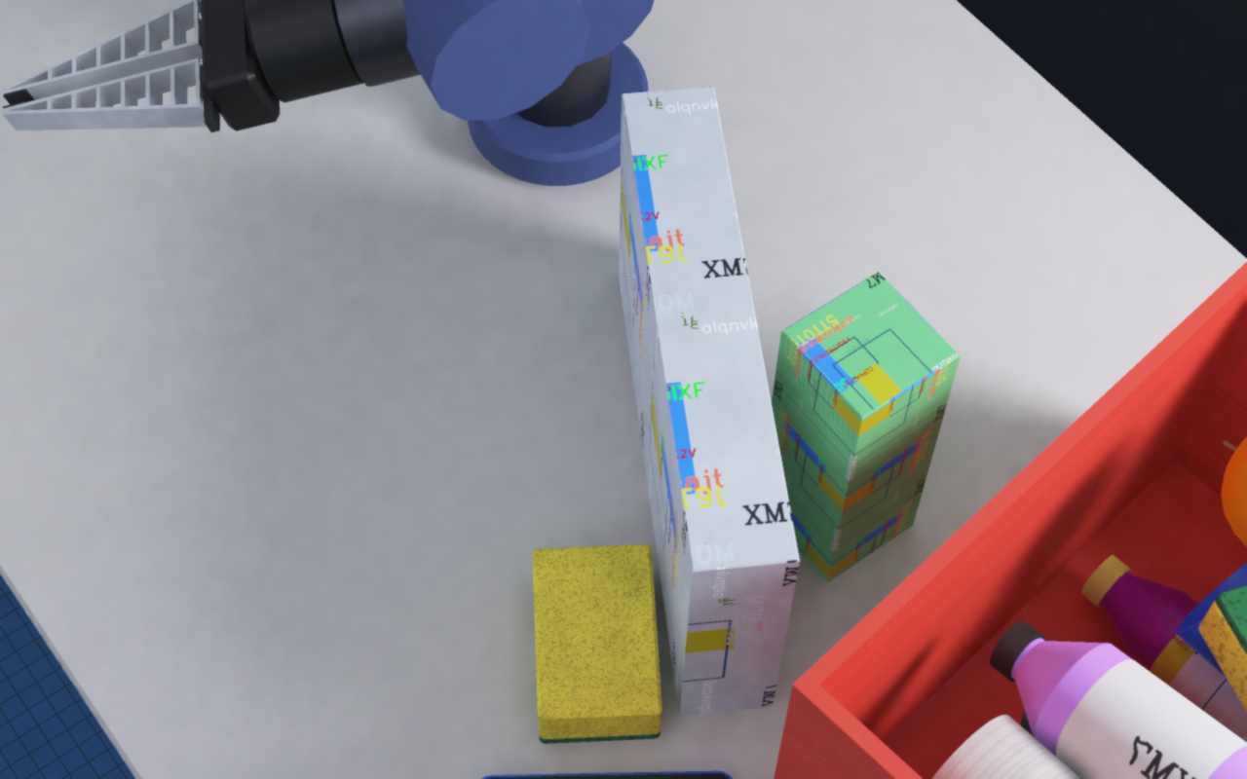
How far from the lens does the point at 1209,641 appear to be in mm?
1084

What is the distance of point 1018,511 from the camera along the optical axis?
1.042 m

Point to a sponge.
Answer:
(596, 644)

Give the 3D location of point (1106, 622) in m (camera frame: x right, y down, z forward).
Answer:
(0.293, 0.142, 1.224)

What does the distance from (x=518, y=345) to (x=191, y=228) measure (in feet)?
0.803

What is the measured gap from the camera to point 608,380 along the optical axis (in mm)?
1316

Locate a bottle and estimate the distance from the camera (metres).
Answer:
(1113, 713), 1.005 metres

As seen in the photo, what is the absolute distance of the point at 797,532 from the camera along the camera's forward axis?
1.236 meters

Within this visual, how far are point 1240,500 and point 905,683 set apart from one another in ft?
0.675

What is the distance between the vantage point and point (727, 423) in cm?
107.9

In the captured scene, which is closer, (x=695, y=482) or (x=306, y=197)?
(x=695, y=482)

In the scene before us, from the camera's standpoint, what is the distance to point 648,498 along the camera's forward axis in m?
1.270

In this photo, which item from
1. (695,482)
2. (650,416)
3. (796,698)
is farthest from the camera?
(650,416)

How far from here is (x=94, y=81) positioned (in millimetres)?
1175

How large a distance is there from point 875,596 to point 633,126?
1.056 feet

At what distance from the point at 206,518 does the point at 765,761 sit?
378 mm

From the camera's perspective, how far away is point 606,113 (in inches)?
54.75

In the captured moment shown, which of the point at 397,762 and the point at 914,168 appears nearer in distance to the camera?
the point at 397,762

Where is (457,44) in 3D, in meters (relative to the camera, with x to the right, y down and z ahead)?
(-0.090, -0.186, 1.088)
